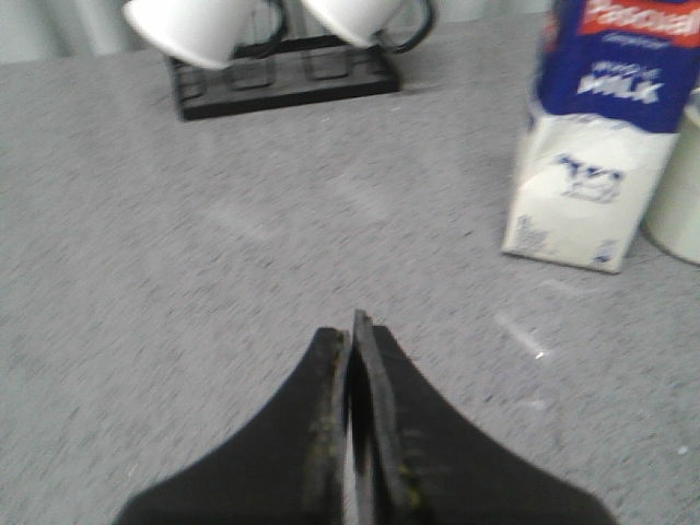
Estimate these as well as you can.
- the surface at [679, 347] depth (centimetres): 31
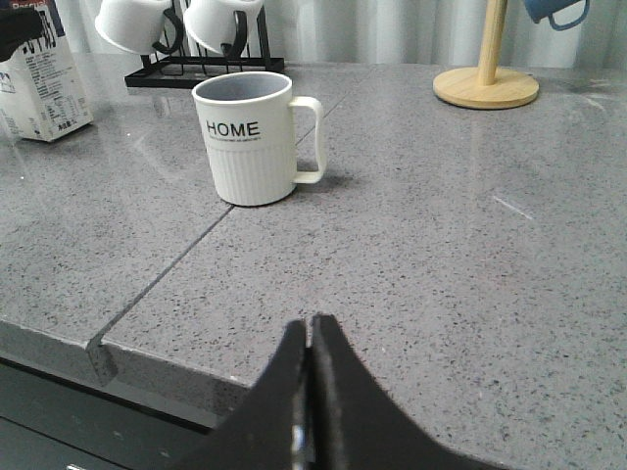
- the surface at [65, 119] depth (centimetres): 59
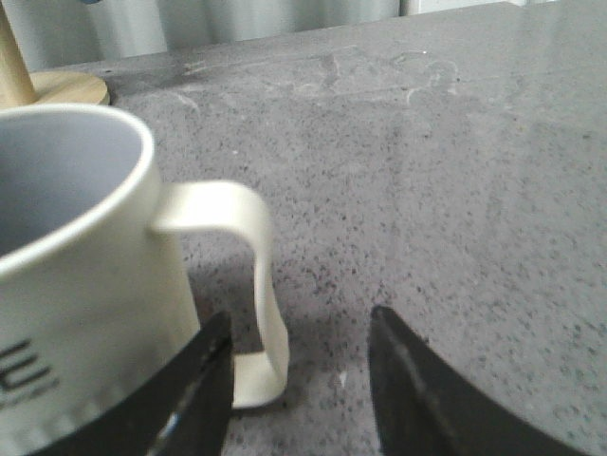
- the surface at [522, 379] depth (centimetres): 16
